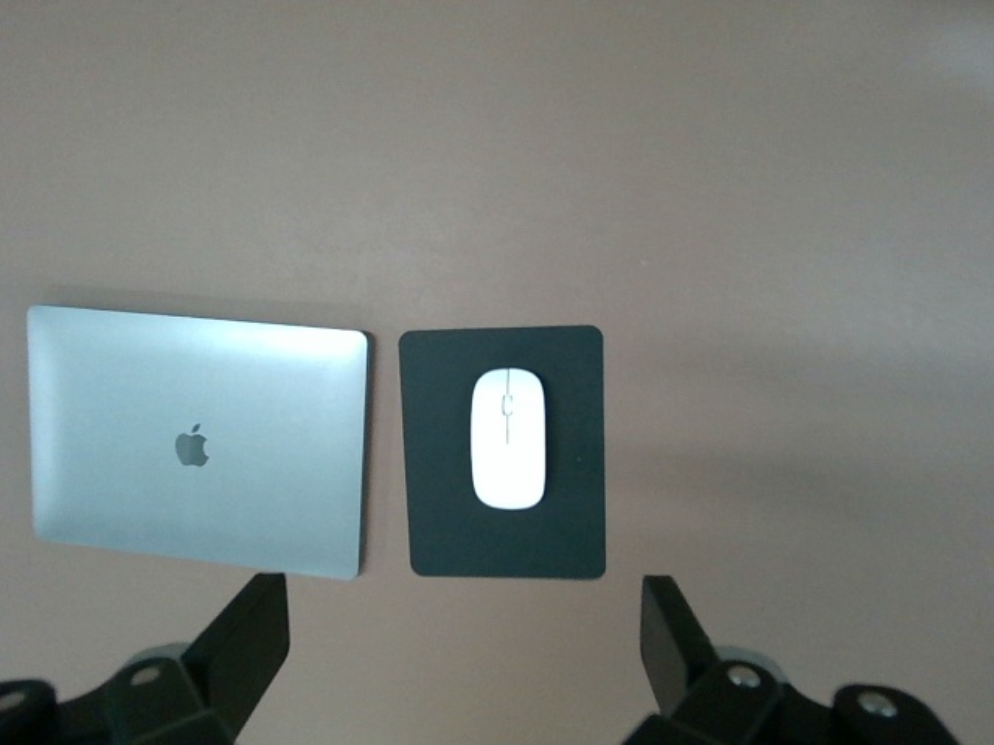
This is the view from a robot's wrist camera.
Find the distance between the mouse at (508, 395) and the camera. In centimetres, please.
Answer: 47.3 centimetres
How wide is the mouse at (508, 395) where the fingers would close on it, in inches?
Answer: 2.3 inches
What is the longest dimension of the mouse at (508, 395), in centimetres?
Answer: 11.4 centimetres
